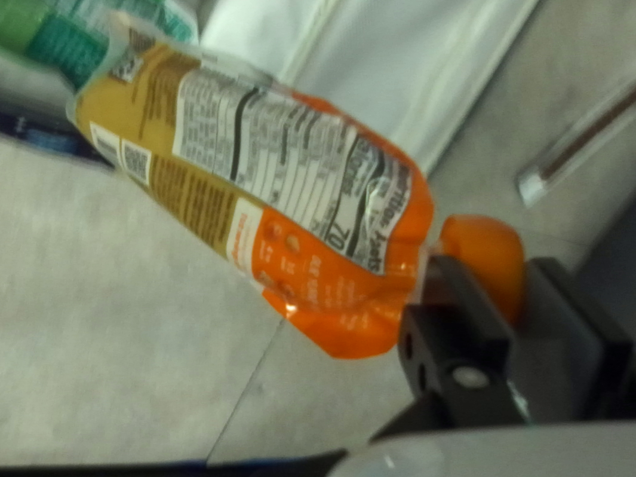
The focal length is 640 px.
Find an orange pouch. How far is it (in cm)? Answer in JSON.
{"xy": [272, 194], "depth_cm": 17.6}
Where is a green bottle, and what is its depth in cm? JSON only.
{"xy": [30, 6], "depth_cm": 29.6}
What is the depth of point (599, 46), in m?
0.478
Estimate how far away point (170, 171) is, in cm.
19.4
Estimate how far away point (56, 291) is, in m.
0.436
